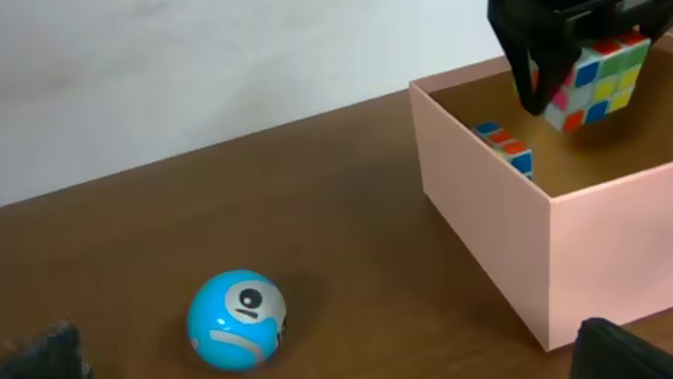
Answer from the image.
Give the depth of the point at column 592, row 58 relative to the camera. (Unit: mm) That's 312 millimetres.
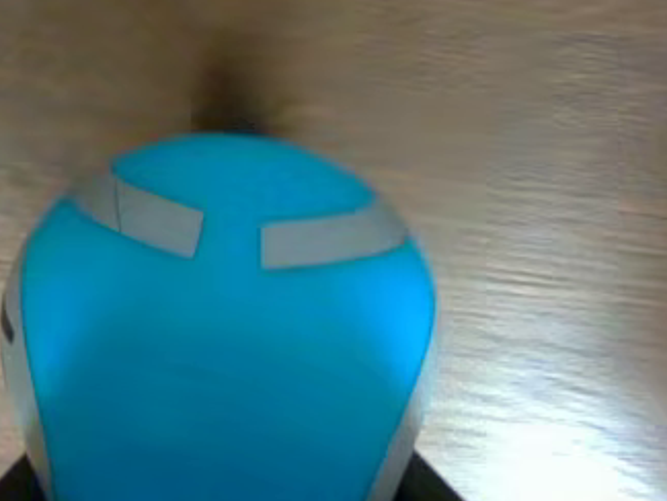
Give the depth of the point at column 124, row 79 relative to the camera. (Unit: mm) That's 113 millimetres.
